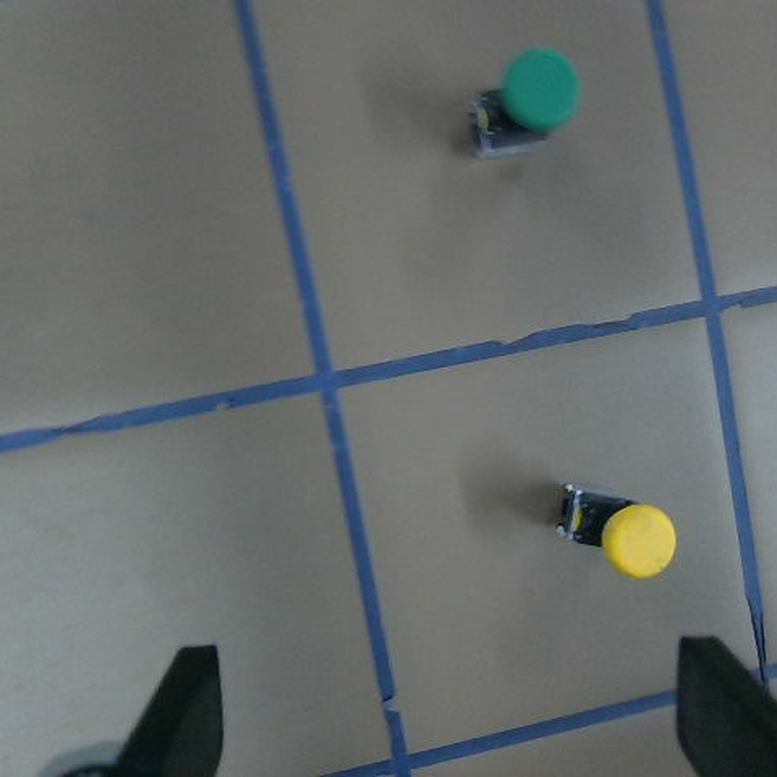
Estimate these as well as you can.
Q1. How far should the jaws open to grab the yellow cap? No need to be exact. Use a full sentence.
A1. The width across the yellow cap works out to 0.04 metres.

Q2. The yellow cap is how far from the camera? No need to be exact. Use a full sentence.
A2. Looking through the camera, the yellow cap is about 0.37 metres away.

